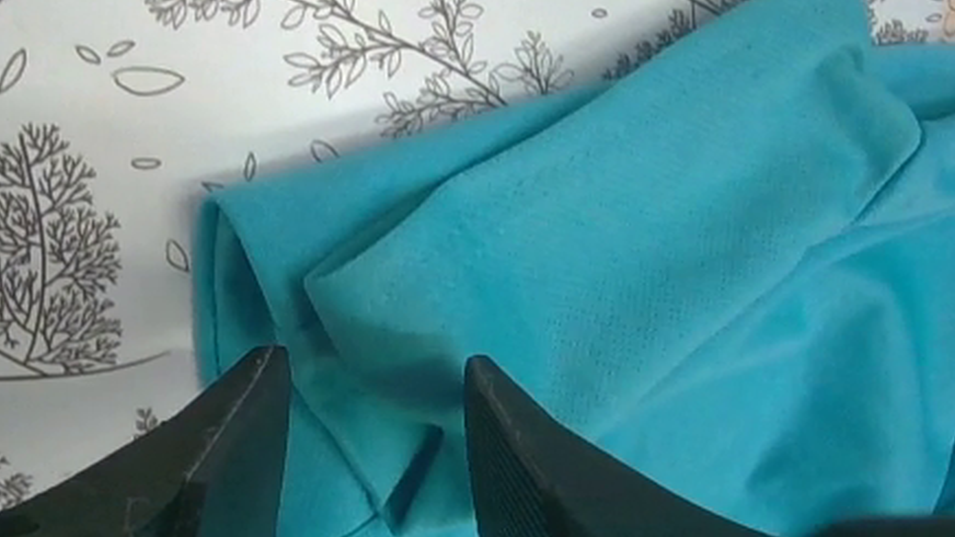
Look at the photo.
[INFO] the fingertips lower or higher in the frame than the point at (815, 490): higher
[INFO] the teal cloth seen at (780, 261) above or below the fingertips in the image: above
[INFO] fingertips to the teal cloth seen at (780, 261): 4 inches
